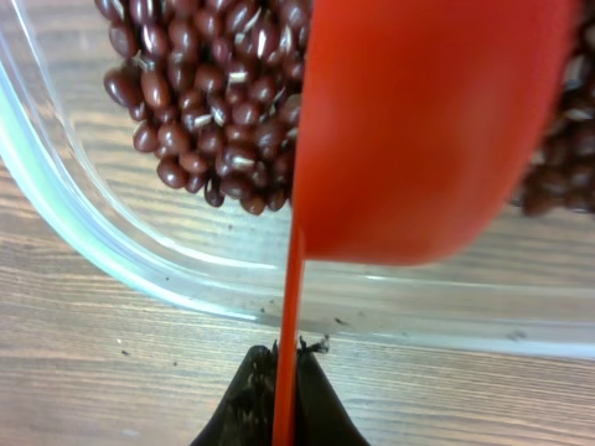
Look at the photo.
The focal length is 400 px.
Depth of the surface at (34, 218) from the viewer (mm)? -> Approx. 187 millimeters.
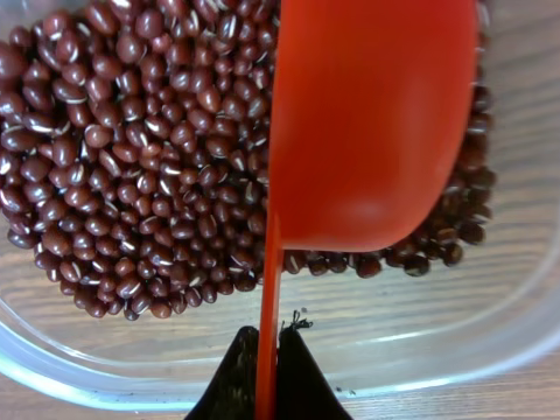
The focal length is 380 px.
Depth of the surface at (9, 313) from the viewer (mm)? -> Approx. 213 millimeters.
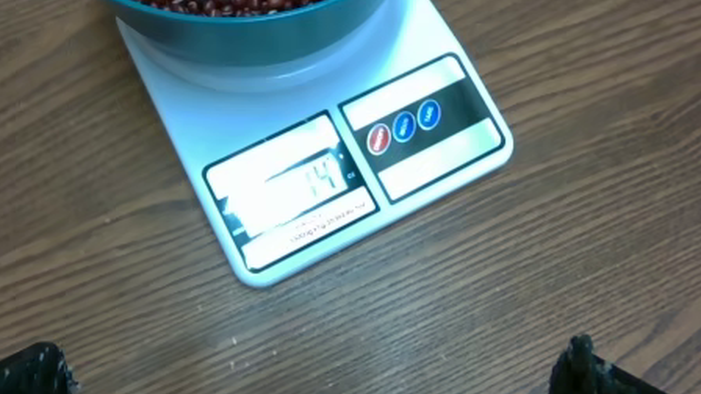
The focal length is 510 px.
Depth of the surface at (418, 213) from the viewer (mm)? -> Approx. 260 millimeters.
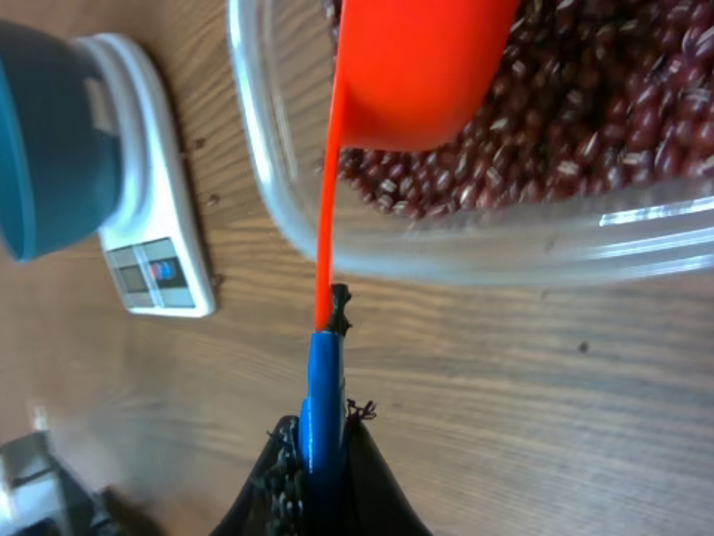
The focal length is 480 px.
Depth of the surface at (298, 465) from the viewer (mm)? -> Approx. 72 millimeters.
